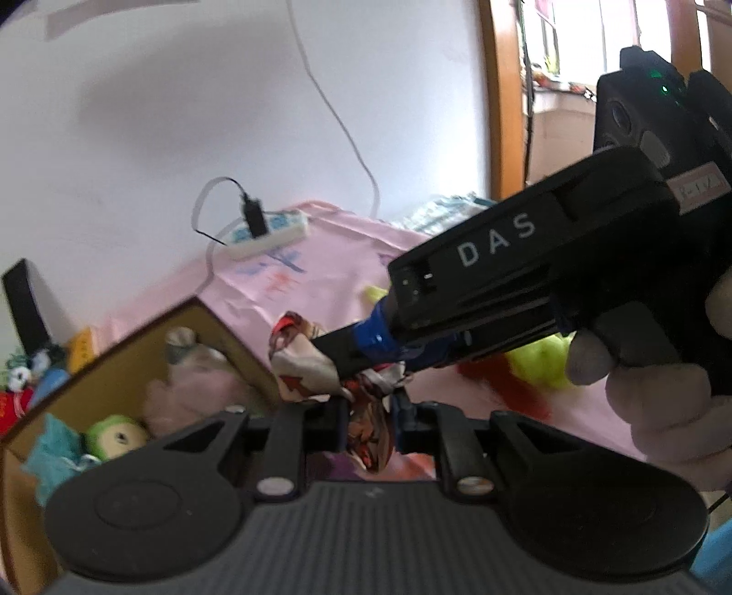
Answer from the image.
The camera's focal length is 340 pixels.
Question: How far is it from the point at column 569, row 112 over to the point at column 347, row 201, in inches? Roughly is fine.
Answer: 83

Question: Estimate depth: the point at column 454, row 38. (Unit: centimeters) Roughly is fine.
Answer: 95

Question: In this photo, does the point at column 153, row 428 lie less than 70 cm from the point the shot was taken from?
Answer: Yes

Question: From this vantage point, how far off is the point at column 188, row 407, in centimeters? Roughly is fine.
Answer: 24

